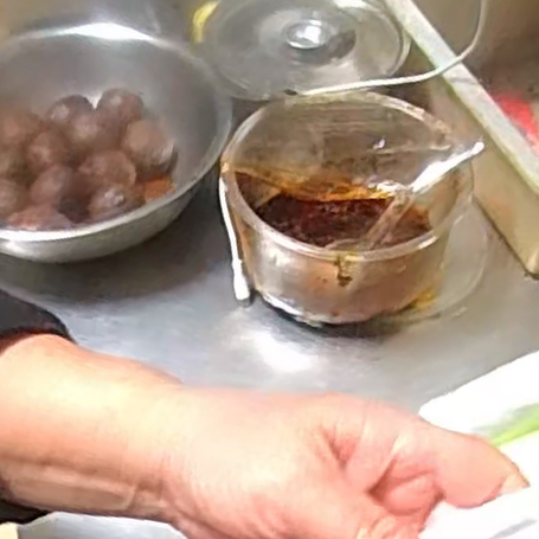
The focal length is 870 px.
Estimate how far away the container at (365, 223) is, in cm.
67.2
